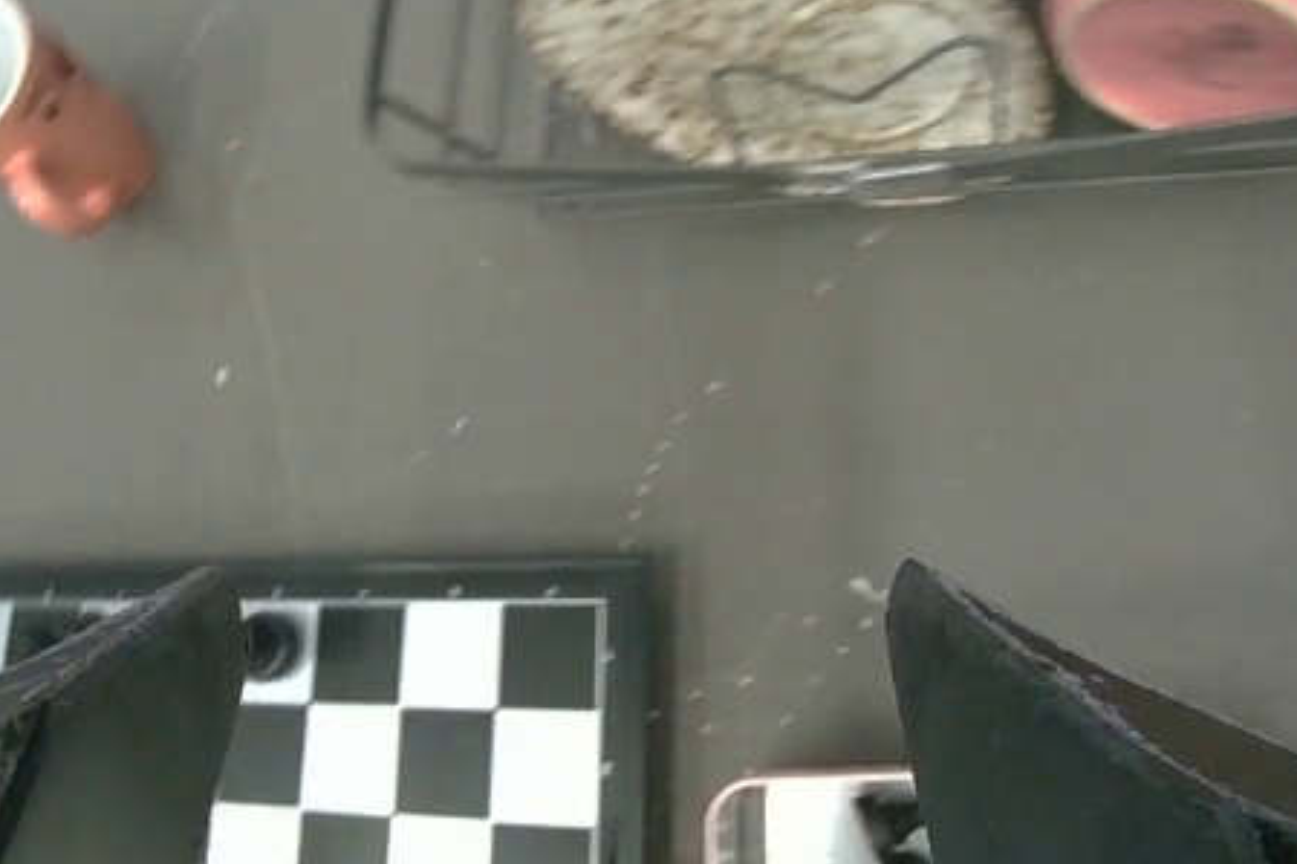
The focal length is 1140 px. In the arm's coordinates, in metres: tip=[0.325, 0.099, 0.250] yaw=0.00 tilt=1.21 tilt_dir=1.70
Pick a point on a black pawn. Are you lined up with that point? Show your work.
Black pawn: at (278, 645)
Going straight down, the gripper lands at: (820, 714)
Error right in the picture: about -0.181 m
Error up in the picture: about 0.025 m
Picture right, in the arm's axes = (cos(yaw), sin(yaw)) = (cos(0.00), sin(0.00)) = (1.000, 0.000)
Picture up, in the arm's axes = (-sin(yaw), cos(yaw)) = (0.000, 1.000)
Move = error right * picture right + error up * picture up = -0.181 * (1.000, 0.000) + 0.025 * (0.000, 1.000) = (-0.181, 0.025) m
New position = tip + move = (0.325, 0.099) + (-0.181, 0.025) = (0.144, 0.124) m
Distance to move = sqrt((-0.181)^2 + 0.025^2) = 0.183 m
Lined up (within 0.02 m)? 0.183 >= 0.02, so no
